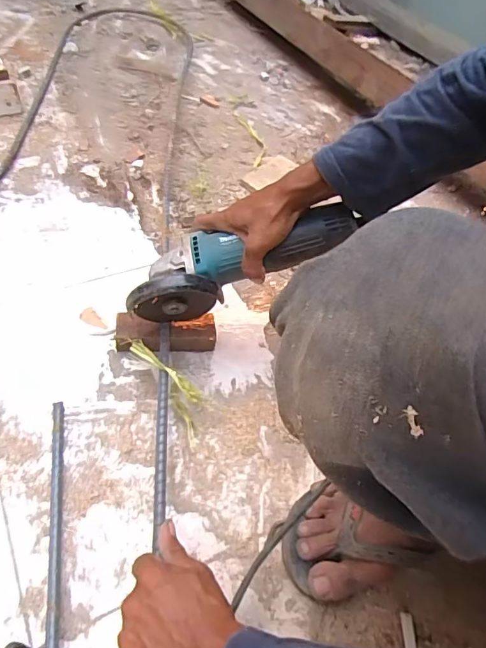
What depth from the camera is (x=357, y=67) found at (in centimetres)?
106.3

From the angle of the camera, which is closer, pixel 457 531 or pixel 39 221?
pixel 457 531

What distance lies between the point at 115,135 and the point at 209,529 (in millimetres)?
749

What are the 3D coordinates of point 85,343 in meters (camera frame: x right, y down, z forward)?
(-0.205, 0.024, 0.599)

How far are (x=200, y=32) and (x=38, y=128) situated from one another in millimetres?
642

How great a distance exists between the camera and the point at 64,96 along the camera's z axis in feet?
3.142

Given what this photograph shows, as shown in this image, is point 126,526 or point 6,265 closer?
point 126,526

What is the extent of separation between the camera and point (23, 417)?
528mm

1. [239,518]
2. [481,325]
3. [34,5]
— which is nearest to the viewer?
[481,325]

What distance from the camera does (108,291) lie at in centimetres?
64.9

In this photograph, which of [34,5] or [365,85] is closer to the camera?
[365,85]

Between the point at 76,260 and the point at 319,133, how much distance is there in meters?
0.637

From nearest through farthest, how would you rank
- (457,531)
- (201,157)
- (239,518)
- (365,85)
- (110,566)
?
(457,531) < (110,566) < (239,518) < (201,157) < (365,85)

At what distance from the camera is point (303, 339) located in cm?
20.6

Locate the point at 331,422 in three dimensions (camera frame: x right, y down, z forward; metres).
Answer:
(0.037, 0.041, 0.202)

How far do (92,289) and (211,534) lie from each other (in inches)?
14.08

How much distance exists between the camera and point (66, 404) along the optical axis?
0.546 meters

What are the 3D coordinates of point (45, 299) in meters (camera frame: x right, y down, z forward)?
(-0.273, -0.034, 0.627)

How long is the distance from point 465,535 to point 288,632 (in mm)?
282

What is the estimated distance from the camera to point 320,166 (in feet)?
1.510

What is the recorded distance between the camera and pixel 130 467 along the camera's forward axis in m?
0.513

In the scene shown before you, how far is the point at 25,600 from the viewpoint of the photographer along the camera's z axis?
16.73 inches

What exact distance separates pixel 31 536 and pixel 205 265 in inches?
12.85
